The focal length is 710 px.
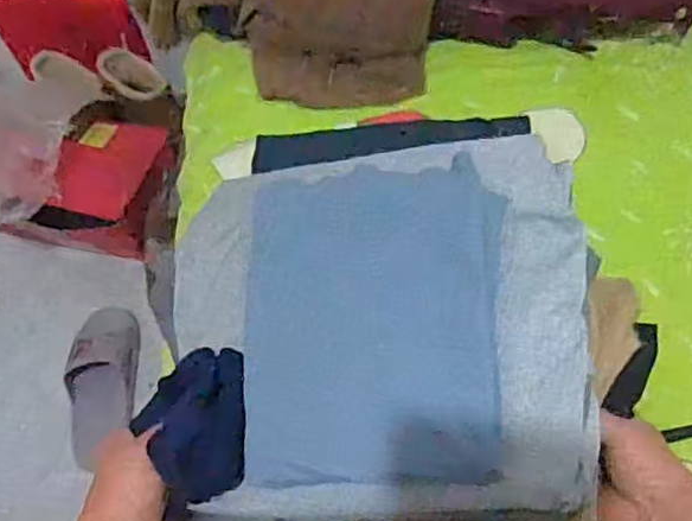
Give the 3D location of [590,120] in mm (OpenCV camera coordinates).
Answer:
(255, -142, 749)

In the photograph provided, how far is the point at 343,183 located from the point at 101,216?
0.999 meters

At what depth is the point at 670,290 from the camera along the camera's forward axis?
0.620 m

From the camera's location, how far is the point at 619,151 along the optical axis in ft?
2.377

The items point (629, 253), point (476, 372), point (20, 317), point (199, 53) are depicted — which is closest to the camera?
point (476, 372)

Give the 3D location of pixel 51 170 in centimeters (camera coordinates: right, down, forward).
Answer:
(-48.7, -14.3, 124.8)

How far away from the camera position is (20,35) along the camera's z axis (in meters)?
1.427

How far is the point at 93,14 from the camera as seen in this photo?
151.4 cm

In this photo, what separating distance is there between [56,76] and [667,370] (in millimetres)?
1317

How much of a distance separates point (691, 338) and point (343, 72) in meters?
0.435

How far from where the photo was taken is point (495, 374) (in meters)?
0.411

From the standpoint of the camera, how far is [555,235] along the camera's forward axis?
17.39 inches

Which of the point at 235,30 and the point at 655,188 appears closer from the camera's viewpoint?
the point at 655,188

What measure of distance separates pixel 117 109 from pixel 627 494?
118.4 cm

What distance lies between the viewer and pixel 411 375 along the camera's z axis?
426 mm

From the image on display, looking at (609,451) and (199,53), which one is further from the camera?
(199,53)

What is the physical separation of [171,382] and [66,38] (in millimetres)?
1229

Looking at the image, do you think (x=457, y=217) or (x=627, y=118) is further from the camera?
(x=627, y=118)

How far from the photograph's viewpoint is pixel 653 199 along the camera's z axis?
688 mm

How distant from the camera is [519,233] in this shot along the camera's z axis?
444mm

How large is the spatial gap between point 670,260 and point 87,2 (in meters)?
1.274

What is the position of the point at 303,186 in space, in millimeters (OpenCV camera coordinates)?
(-26, -46, 482)

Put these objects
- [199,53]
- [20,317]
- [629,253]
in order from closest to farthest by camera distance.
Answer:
[629,253]
[199,53]
[20,317]
